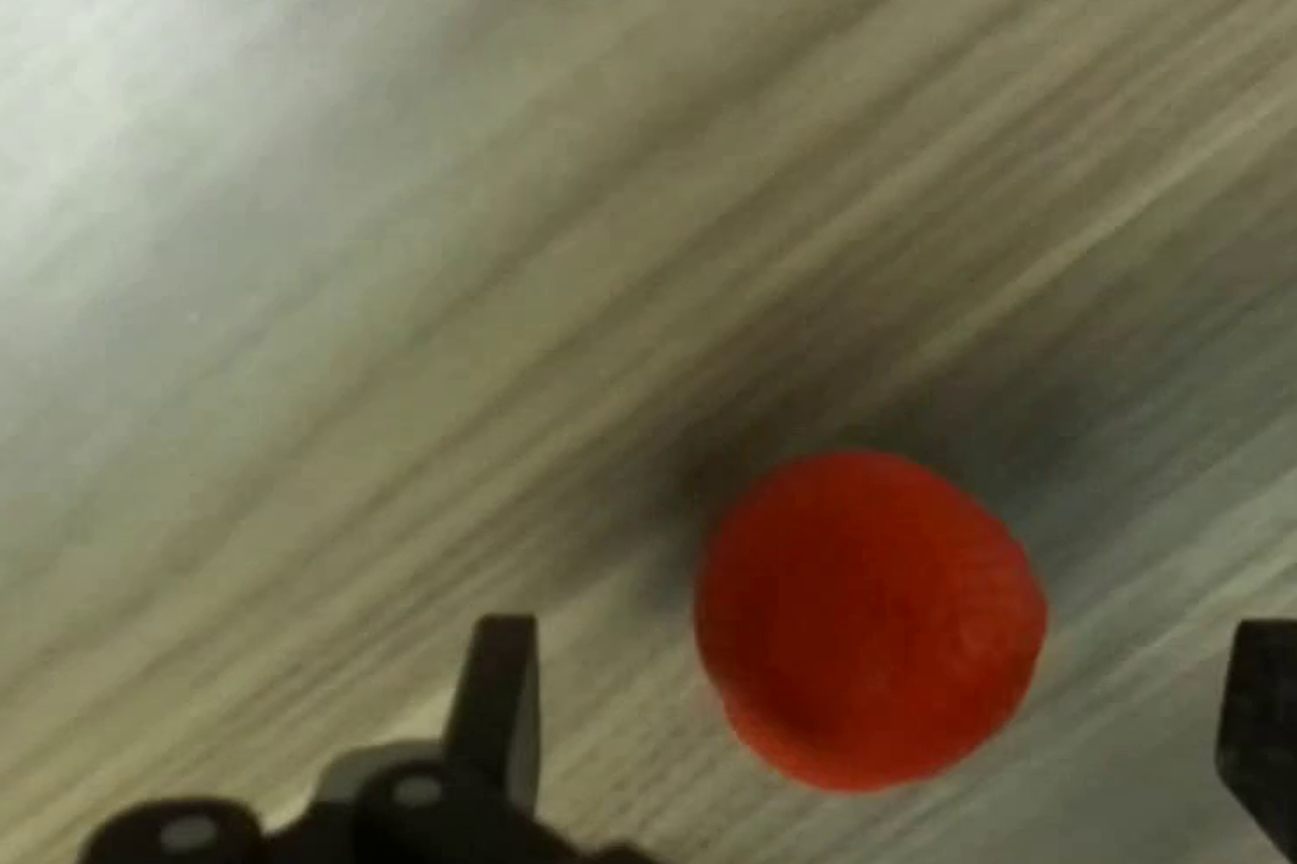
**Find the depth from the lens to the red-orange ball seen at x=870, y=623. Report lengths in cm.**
15.2 centimetres

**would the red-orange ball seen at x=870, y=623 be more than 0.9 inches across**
yes

